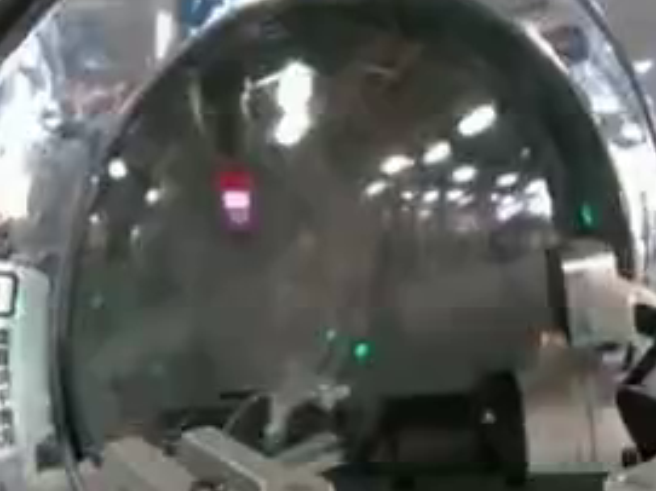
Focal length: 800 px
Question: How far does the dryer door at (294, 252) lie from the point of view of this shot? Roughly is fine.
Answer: 20 in

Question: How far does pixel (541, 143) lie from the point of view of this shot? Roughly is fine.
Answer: 23 in

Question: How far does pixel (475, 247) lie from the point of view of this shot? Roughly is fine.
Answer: 23 in

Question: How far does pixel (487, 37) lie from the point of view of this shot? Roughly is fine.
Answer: 22 in

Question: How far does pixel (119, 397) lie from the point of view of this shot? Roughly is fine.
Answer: 18 in

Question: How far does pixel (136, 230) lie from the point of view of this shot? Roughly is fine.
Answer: 18 in

